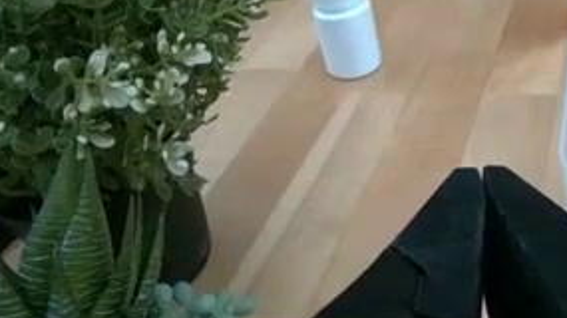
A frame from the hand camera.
Identify the one closer to the camera: the spot at pixel (500,114) or the spot at pixel (528,201).
=> the spot at pixel (528,201)
From the camera's point of view, which is nearer: the spot at pixel (546,257) or the spot at pixel (534,82)?
=> the spot at pixel (546,257)
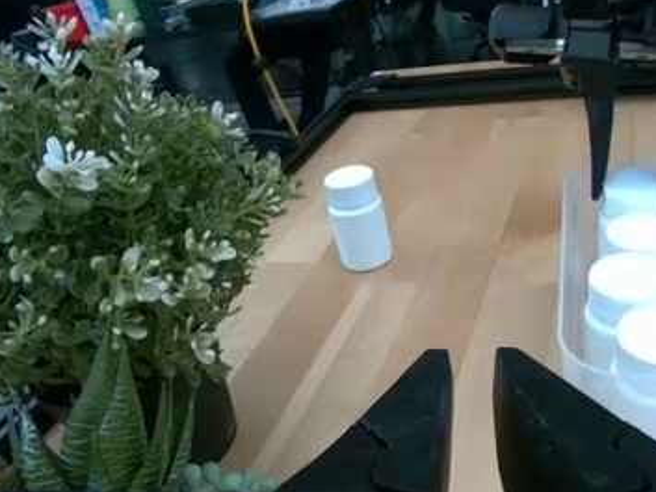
Identify the one closer to the camera: the spot at pixel (472,301) or the spot at pixel (153,36).
=> the spot at pixel (472,301)
From the camera's point of view, which is nearer: the spot at pixel (495,231) or the spot at pixel (192,77)?
=> the spot at pixel (495,231)
